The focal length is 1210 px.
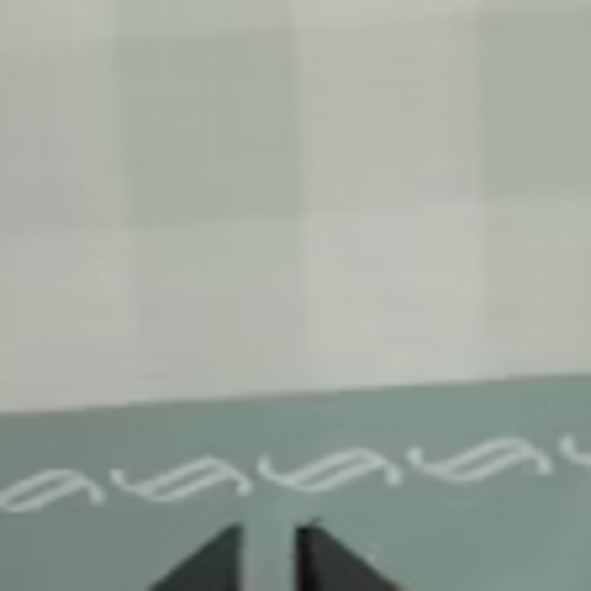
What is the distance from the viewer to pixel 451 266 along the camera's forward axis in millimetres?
296

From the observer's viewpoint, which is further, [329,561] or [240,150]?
[240,150]

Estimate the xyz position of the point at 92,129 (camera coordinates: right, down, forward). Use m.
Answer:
(-0.048, -0.040, 0.288)

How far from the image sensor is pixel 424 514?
30.7cm

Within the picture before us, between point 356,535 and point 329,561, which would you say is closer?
point 329,561

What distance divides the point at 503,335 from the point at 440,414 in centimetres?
2.6

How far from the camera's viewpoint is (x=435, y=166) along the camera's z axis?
292 mm

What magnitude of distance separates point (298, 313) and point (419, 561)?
72 millimetres

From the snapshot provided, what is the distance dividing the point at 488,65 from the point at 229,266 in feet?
0.26

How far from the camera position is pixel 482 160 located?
292mm

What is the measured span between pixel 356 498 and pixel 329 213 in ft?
0.24

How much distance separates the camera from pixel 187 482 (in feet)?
1.00

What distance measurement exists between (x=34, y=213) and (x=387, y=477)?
110mm

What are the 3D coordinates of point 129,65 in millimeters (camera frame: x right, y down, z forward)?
(-39, -54, 285)

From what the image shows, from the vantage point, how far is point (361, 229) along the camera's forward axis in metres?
0.29

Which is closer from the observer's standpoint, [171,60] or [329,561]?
[329,561]

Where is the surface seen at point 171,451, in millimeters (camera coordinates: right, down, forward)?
(-31, 40, 305)

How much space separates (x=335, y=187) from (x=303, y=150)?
0.038 feet

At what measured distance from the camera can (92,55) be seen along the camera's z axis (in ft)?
0.93

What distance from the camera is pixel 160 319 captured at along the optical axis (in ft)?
0.97

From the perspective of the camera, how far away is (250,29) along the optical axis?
28.4 cm
